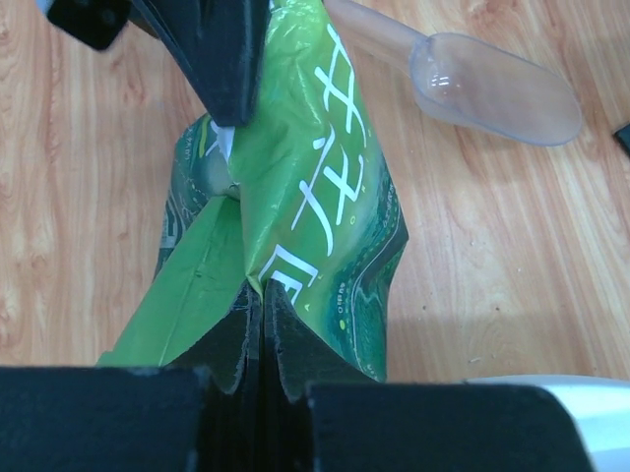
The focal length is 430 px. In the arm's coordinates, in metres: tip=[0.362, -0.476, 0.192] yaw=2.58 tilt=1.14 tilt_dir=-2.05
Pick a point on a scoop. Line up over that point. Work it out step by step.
Scoop: pixel (483, 90)
Spot straight below the gripper: (262, 289)
Offset right in the picture ≈ 0.142 m
Offset up in the picture ≈ 0.174 m
Picture right, in the arm's axes = (cos(yaw), sin(yaw)) = (cos(2.58), sin(2.58)) = (-0.846, 0.533)
Picture up, in the arm's axes = (-sin(yaw), cos(yaw)) = (-0.533, -0.846)
Move = offset right × picture right + offset up × picture up = 0.142 × (-0.846, 0.533) + 0.174 × (-0.533, -0.846) = (-0.213, -0.072) m
Target = tip + move = (0.362, -0.476) + (-0.213, -0.072) = (0.149, -0.548) m
Length of the move = √((-0.213)² + (-0.072)²) = 0.225 m
Already lined up (within 0.02 m)? 0.225 ≥ 0.02, so no
